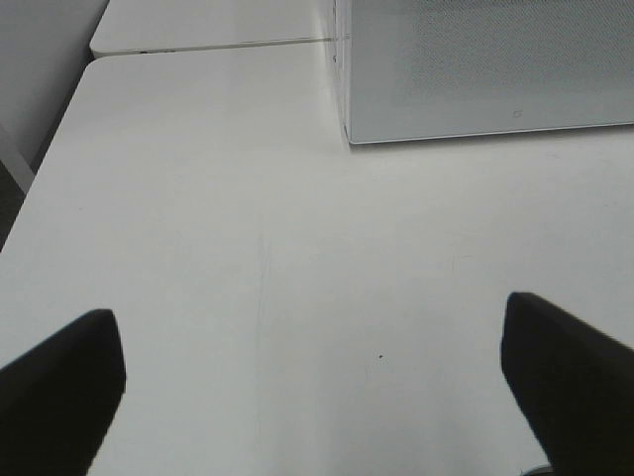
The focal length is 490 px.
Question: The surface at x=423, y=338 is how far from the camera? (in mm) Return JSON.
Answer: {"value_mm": 399}

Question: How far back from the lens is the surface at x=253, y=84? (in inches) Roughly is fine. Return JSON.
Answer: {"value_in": 26}

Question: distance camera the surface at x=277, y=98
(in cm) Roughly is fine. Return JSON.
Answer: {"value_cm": 63}

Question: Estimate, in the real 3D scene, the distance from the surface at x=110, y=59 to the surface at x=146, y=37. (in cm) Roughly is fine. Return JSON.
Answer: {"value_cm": 7}

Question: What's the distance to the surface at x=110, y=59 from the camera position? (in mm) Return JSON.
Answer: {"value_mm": 710}

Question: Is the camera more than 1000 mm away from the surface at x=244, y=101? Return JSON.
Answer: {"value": false}

